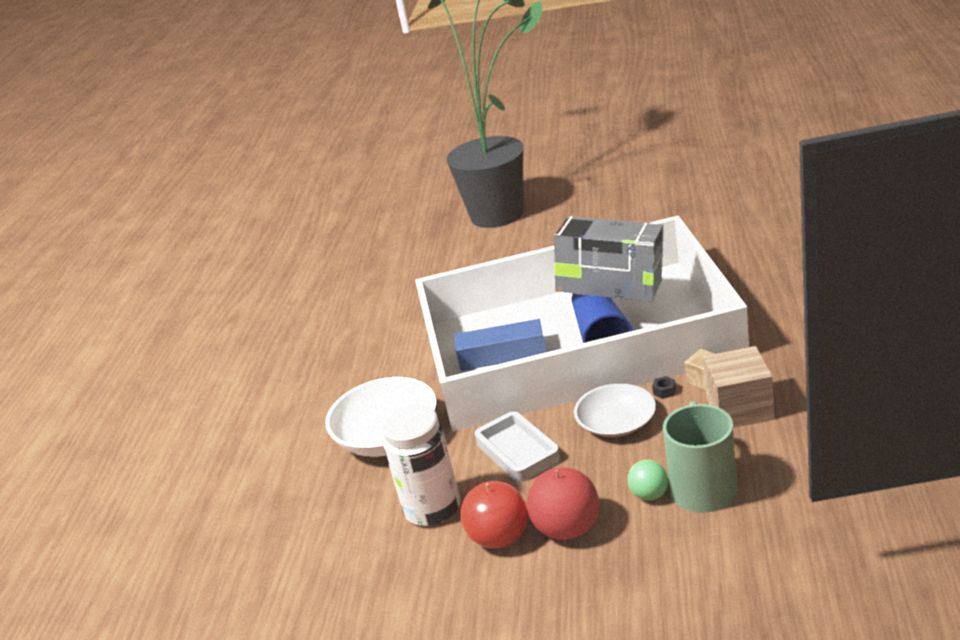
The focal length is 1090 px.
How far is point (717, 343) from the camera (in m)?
1.33
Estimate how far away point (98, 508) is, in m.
1.34
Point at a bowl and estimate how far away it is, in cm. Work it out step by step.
Position in the image: (370, 410)
Endpoints: (341, 445), (413, 380)
Size in the image = sqrt((413 - 341)^2 + (445 - 380)^2) = 97 px
Actual size ≈ 12.3 cm
Depth = focal length * actual size / size in the image = 1090 * 12.3 / 97 = 138.2 cm
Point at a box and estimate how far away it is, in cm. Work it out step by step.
Position in the image: (608, 258)
Endpoints: (554, 254), (662, 263)
Size in the image = sqrt((662 - 554)^2 + (263 - 254)^2) = 108 px
Actual size ≈ 13.8 cm
Depth = focal length * actual size / size in the image = 1090 * 13.8 / 108 = 139.3 cm
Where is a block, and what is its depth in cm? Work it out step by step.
Position in the image: (499, 344)
Endpoints: (456, 352), (543, 336)
Size in the image = sqrt((543 - 456)^2 + (352 - 336)^2) = 88 px
Actual size ≈ 11.6 cm
Depth = focal length * actual size / size in the image = 1090 * 11.6 / 88 = 143.7 cm
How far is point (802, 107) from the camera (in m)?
1.94
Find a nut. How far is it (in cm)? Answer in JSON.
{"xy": [664, 387], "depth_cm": 131.2}
